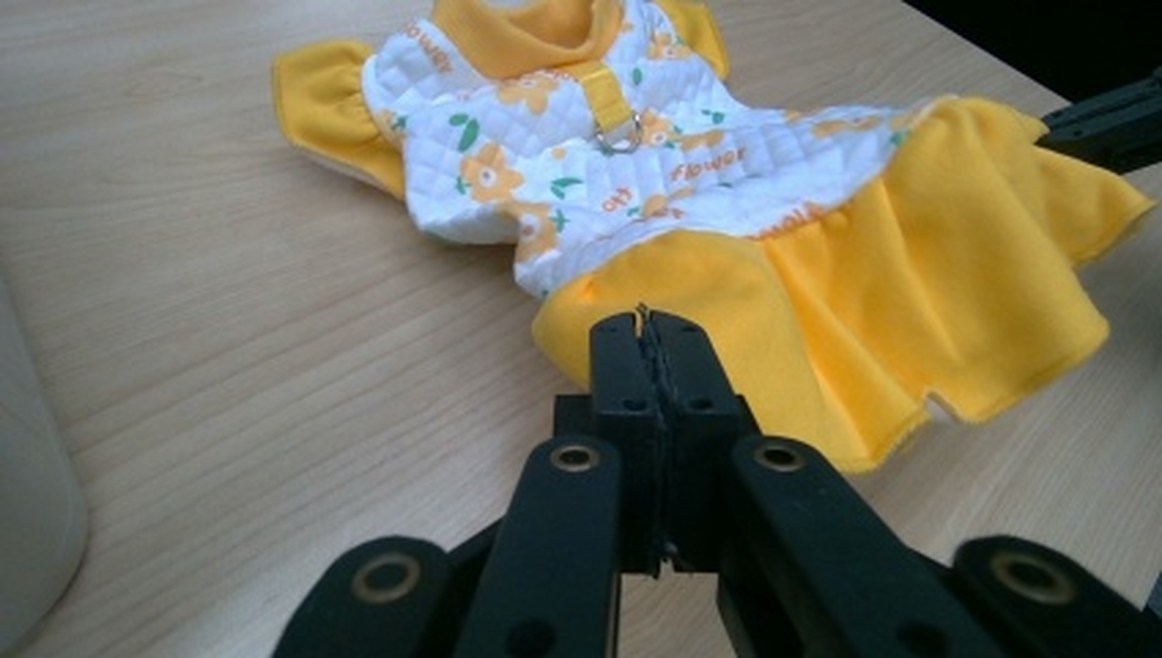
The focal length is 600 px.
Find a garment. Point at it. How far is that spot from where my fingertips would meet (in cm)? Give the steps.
Where the fingertips would meet: at (632, 368), depth ≈ 11.4 cm
Garment: at (864, 237), depth ≈ 16.9 cm
Ahead = object depth - fingertip depth = 16.9 - 11.4 = 5.5 cm
Right of the fingertips ≈ 7.1 cm
Down from the fingertips ≈ -3.4 cm
Total distance = √(ahead² + right² + down²) = √(5.5² + 7.1² + (-3.4)²) = 9.6 cm
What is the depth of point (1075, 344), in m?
0.152
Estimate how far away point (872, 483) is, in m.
0.216
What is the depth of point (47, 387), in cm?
18.7
